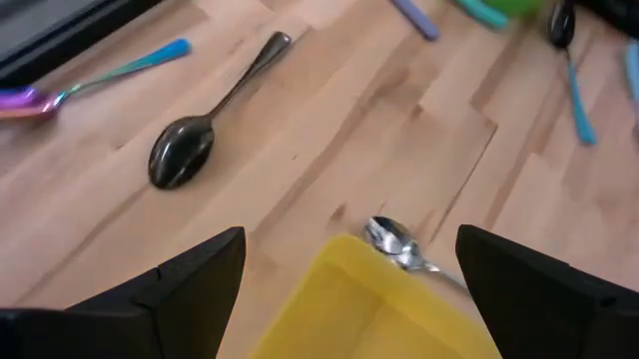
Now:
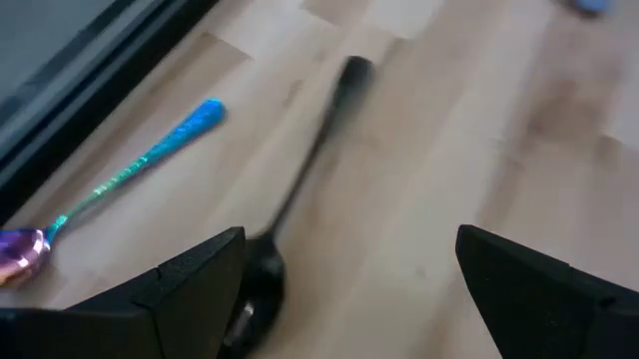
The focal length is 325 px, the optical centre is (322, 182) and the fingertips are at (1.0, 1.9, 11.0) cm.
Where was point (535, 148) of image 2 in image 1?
[377, 104]
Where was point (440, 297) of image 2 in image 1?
[303, 173]
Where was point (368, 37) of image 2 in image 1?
[291, 23]
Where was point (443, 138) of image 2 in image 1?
[325, 89]
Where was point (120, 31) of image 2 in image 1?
out of view
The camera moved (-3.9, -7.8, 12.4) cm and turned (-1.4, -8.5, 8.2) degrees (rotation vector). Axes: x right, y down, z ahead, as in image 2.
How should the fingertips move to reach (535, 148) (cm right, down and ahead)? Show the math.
Same point in image 1: (377, 104)
Lens distortion: small
With the camera's turn undone = (377, 104) rotated by (1.4, 8.5, -8.2) degrees = (416, 82)
Shift in x = 416 − 535 = -119 px
Pixels from centre = 416 − 322 = 94 px
Depth = (focal length × move right − pixels from centre × move ahead) / shift = (325 × (-3.9) − 94 × 12.4) / (-119) = (-1267.5 − 1165.6) / (-119) = -2433.1 / (-119) = 20.4 cm
Right of the camera ≈ 13.5 cm
Down from the camera ≈ -2.2 cm
From the fingertips = (right, down, depth) − fingertips = (13.5, -2.2, 20.4) − (1.0, 1.9, 11.0) = (12.5, -4.1, 9.4) cm
Between the fingers? no
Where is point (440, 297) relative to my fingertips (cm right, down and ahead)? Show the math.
Same point in image 1: (303, 173)
Lens distortion: small
With the camera's turn undone = (303, 173) rotated by (1.4, 8.5, -8.2) degrees = (349, 164)
Shift in y = 164 − 297 = -133 px
Pixels from centre = 164 − 182 = -18 px
Depth = (focal length × move down − pixels from centre × move ahead) / shift = (325 × (-7.8) − (-18) × 12.4) / (-133) = (-2535 − (-223.2)) / (-133) = -2311.8 / (-133) = 17.4 cm
Right of the camera = (x − centre x) × depth / focal length = (440 − 322) × 17.4 / 325 = 6.3 cm
Down from the camera = (y − centre y) × depth / focal length = (297 − 182) × 17.4 / 325 = 6.2 cm
From the fingertips = (right, down, depth) − fingertips = (6.3, 6.2, 17.4) − (1.0, 1.9, 11.0) = (5.3, 4.3, 6.4) cm
Between the fingers? no
